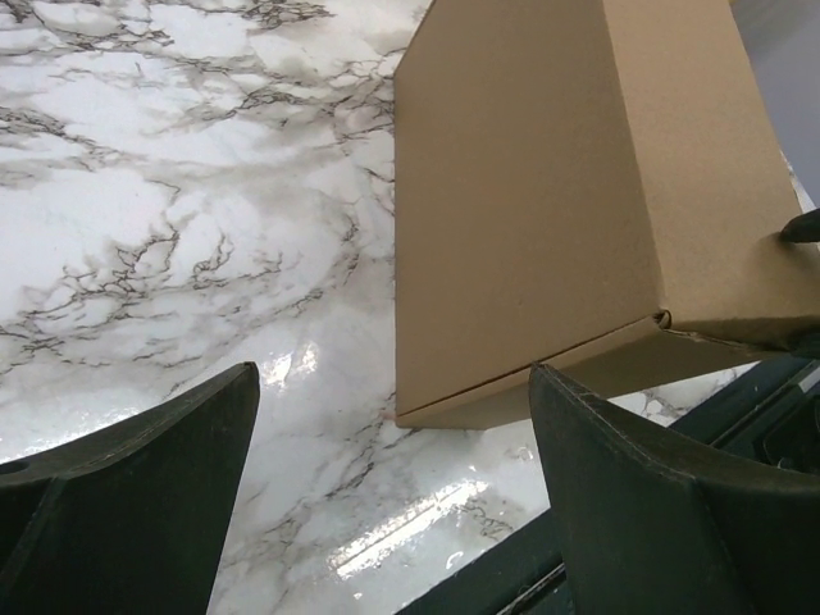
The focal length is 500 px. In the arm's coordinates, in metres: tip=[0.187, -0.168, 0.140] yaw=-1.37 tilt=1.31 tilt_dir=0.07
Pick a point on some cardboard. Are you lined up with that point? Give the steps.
Cardboard: at (596, 197)
Where the gripper would land if lowered vertically: (295, 441)
Gap right in the picture ≈ 0.054 m
Gap up in the picture ≈ 0.055 m
Picture right, in the arm's axes = (cos(yaw), sin(yaw)) = (cos(-1.37), sin(-1.37)) = (0.199, -0.980)
Picture up, in the arm's axes = (-sin(yaw), cos(yaw)) = (0.980, 0.199)
Move = gap right × picture right + gap up × picture up = 0.054 × (0.199, -0.980) + 0.055 × (0.980, 0.199) = (0.065, -0.042) m
Target = tip + move = (0.187, -0.168) + (0.065, -0.042) = (0.252, -0.210) m
Length of the move = √(0.065² + (-0.042)²) = 0.077 m
Lined up (within 0.02 m)? 0.077 ≥ 0.02, so no
